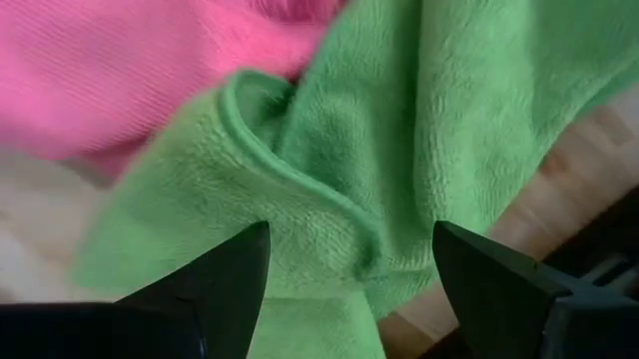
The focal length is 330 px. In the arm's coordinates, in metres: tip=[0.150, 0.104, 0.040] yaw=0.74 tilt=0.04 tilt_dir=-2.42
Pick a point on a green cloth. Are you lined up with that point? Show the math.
Green cloth: at (404, 140)
Spot straight below the gripper: (353, 209)
Offset right in the picture ≈ 0.022 m
Offset up in the picture ≈ 0.022 m
Picture right, in the arm's axes = (cos(yaw), sin(yaw)) = (cos(0.74), sin(0.74)) = (0.738, 0.674)
Picture up, in the arm's axes = (-sin(yaw), cos(yaw)) = (-0.674, 0.738)
Move = offset right * picture right + offset up * picture up = 0.022 * (0.738, 0.674) + 0.022 * (-0.674, 0.738) = (0.001, 0.031) m
New position = tip + move = (0.150, 0.104) + (0.001, 0.031) = (0.151, 0.135) m
Length of the move = sqrt(0.001^2 + 0.031^2) = 0.031 m
Lined up (within 0.02 m)? 0.031 >= 0.02, so no
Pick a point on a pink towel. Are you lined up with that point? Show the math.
Pink towel: at (107, 60)
Spot straight below the gripper: (353, 209)
Offset right in the picture ≈ -0.099 m
Offset up in the picture ≈ 0.055 m
Picture right, in the arm's axes = (cos(yaw), sin(yaw)) = (cos(0.74), sin(0.74)) = (0.738, 0.674)
Picture up, in the arm's axes = (-sin(yaw), cos(yaw)) = (-0.674, 0.738)
Move = offset right * picture right + offset up * picture up = -0.099 * (0.738, 0.674) + 0.055 * (-0.674, 0.738) = (-0.110, -0.026) m
New position = tip + move = (0.150, 0.104) + (-0.110, -0.026) = (0.040, 0.078) m
Length of the move = sqrt((-0.110)^2 + (-0.026)^2) = 0.113 m
Lined up (within 0.02 m)? 0.113 >= 0.02, so no
